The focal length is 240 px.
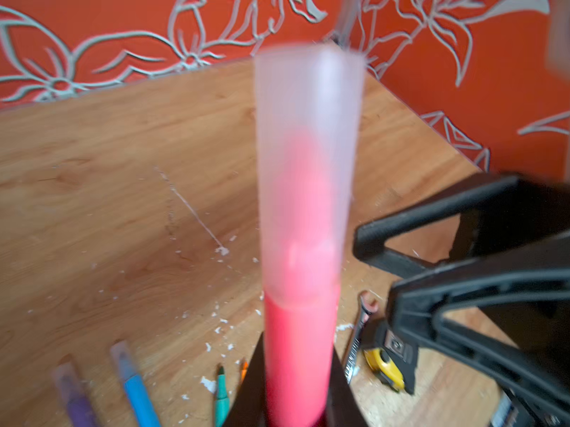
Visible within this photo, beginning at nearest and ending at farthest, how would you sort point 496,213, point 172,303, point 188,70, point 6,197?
point 496,213
point 172,303
point 6,197
point 188,70

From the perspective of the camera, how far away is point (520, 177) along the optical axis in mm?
112

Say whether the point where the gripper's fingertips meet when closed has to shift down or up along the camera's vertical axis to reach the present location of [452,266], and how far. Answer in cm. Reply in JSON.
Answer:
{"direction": "up", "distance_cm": 3.2}

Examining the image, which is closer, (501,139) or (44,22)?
(44,22)

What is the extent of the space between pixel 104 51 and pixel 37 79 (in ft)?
0.365

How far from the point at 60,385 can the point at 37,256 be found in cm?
14.1

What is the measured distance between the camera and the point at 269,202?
0.041m

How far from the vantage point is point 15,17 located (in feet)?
1.106

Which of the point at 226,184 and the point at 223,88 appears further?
the point at 223,88

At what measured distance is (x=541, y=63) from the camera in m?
0.432

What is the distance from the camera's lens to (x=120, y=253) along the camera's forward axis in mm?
308

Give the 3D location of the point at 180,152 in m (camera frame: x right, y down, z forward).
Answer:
(-0.172, -0.094, 0.397)

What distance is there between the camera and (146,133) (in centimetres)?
40.2

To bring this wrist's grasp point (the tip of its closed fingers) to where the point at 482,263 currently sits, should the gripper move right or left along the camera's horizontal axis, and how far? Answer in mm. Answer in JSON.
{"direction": "right", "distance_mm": 59}

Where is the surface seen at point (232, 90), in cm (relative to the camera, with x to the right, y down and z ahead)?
(-10.9, -24.0, 49.4)

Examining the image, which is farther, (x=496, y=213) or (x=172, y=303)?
(x=172, y=303)

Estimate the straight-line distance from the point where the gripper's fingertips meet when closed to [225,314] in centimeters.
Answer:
22.2

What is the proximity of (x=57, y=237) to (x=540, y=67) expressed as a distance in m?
0.827

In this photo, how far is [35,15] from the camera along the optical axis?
0.346 meters

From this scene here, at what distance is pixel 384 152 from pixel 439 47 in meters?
0.299

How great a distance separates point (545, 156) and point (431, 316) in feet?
2.168

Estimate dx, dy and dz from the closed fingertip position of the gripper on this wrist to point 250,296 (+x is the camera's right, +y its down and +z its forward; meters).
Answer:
(-0.045, 0.050, 0.214)

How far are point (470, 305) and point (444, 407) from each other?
317mm

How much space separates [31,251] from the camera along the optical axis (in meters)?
0.292

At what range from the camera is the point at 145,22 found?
16.72 inches

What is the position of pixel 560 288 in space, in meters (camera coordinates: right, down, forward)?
(0.078, 0.020, 0.067)

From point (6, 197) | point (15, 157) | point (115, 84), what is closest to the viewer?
point (6, 197)
